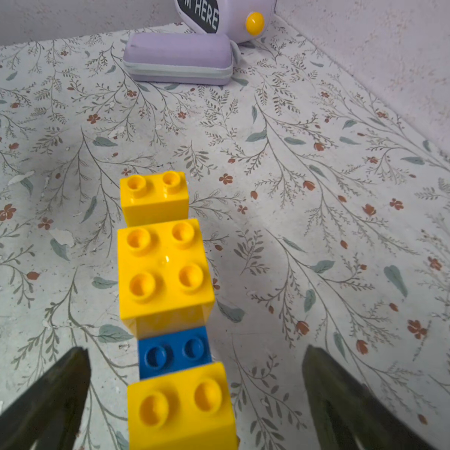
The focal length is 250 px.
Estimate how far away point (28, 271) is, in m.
0.243
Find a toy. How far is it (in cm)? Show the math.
Position in the image: (174, 352)
Endpoints: (138, 360), (208, 345)
Size in pixels = sqrt((208 - 138)**2 + (360 - 345)**2) = 72 px
Physical size ~ 2.7 cm
Depth = focal length * physical size / size in pixels = 250 * 2.7 / 72 = 9.4 cm
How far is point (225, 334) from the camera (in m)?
0.226
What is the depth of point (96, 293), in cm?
23.7
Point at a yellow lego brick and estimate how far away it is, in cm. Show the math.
Position in the image: (179, 404)
Endpoints: (128, 409), (231, 406)
Size in pixels = sqrt((231 - 128)**2 + (409 - 406)**2) = 103 px
Physical size ~ 3.0 cm
Depth = focal length * physical size / size in pixels = 250 * 3.0 / 103 = 7.3 cm
